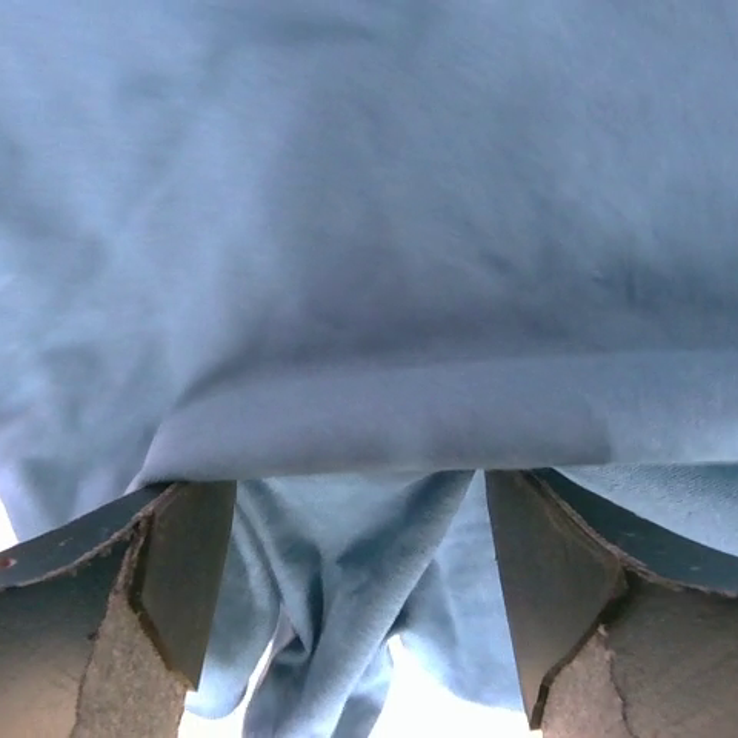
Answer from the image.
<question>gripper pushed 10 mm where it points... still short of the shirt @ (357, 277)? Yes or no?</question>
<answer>yes</answer>
